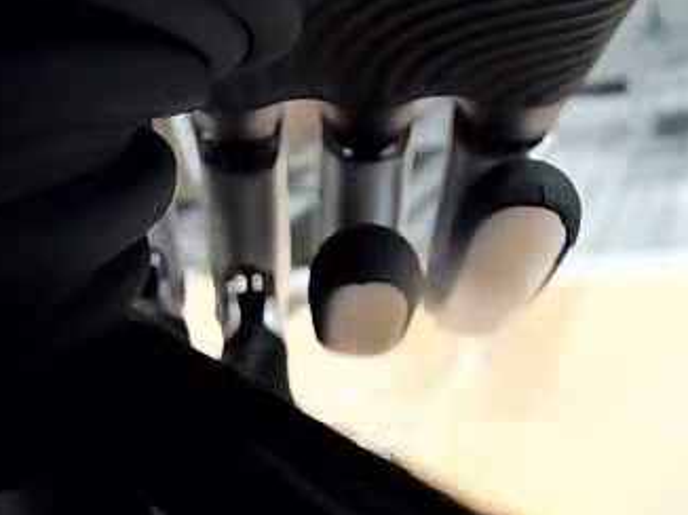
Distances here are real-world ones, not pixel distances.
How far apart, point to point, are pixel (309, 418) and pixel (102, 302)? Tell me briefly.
Approximately 2.6 centimetres.
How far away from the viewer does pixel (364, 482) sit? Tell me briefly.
Maybe 6.3 centimetres.
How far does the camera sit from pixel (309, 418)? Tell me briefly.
7.1 centimetres or so.
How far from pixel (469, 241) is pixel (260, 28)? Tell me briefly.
Around 6.5 centimetres, point to point.
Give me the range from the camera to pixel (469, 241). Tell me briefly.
The camera is 12.0 centimetres from pixel (469, 241).
